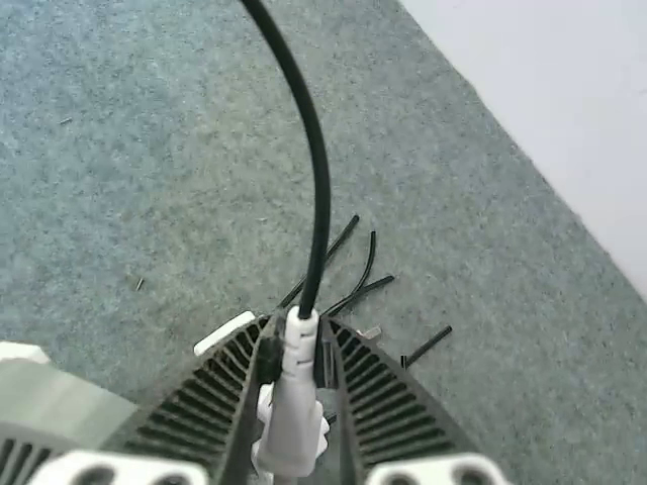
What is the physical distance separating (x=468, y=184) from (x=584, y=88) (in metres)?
0.124

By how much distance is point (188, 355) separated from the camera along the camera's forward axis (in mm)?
340

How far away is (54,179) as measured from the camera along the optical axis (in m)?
0.373

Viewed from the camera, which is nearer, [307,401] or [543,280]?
[307,401]

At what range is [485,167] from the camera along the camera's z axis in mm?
458

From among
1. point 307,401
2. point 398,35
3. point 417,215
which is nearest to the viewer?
point 307,401

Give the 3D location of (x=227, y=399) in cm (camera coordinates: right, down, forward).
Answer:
(-2.1, 3.2, 9.4)

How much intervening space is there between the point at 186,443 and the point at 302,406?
0.161 feet

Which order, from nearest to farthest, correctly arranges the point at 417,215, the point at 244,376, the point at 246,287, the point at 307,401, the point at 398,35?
the point at 244,376 → the point at 307,401 → the point at 246,287 → the point at 417,215 → the point at 398,35

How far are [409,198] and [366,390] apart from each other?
0.347 meters

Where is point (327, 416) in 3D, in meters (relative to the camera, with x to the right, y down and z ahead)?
(-0.004, 0.125, 0.329)

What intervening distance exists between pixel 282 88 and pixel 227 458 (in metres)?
0.428

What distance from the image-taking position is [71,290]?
1.118 ft

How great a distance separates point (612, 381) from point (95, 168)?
1.540 ft

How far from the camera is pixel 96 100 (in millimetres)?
412

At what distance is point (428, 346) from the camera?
370mm

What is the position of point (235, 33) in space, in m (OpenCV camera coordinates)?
(-0.102, -0.218, 0.477)

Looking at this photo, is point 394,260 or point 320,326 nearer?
point 320,326

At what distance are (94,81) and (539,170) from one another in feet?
1.436

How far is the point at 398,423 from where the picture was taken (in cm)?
8.6

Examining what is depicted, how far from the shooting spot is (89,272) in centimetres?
34.9

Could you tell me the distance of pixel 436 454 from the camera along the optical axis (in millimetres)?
79

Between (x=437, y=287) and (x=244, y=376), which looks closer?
(x=244, y=376)
